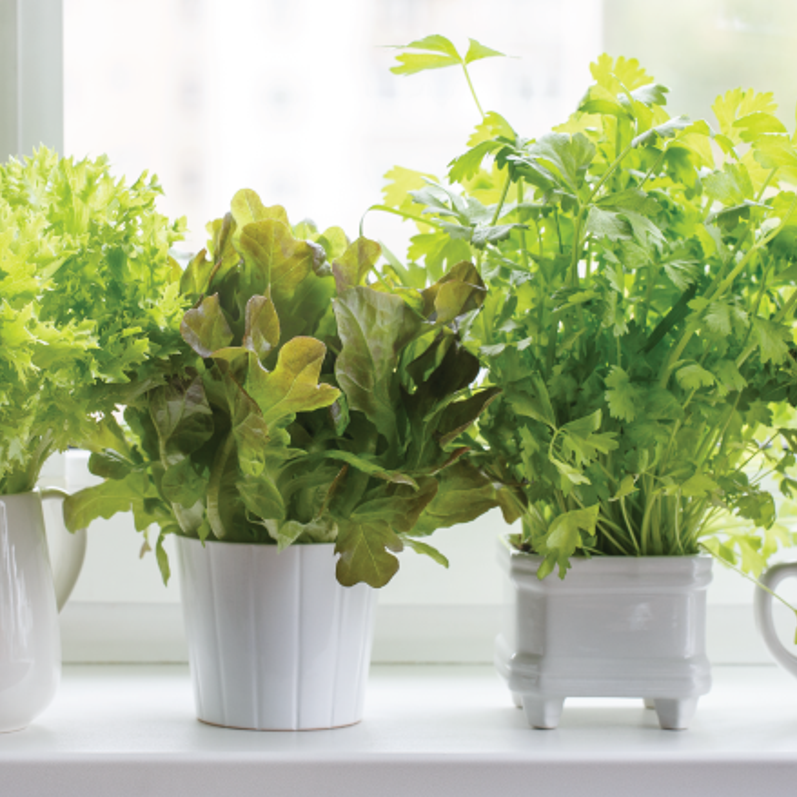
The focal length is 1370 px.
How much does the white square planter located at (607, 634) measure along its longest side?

12.2 centimetres

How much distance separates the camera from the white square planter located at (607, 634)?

79.8 centimetres

